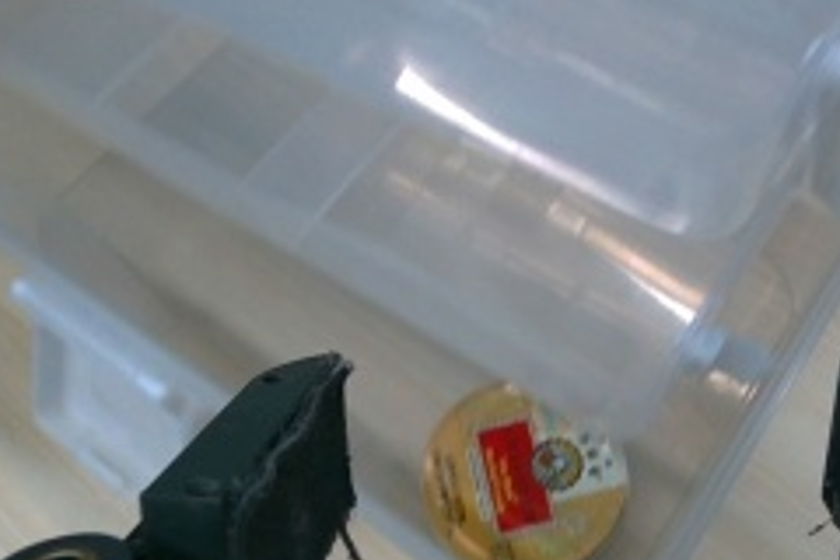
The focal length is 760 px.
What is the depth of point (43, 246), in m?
0.332
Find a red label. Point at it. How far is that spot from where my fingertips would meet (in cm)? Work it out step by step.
Where the fingertips would meet: pixel (584, 404), depth ≈ 11.2 cm
Red label: pixel (505, 442), depth ≈ 25.8 cm
Ahead = object depth − fingertip depth = 25.8 − 11.2 = 14.6 cm
Right of the fingertips ≈ -1.5 cm
Down from the fingertips ≈ 2.2 cm
Straight-line distance = √(ahead² + right² + down²) = √(14.6² + (-1.5)² + 2.2²) = 14.8 cm
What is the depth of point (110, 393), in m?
0.229
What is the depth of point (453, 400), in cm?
29.3
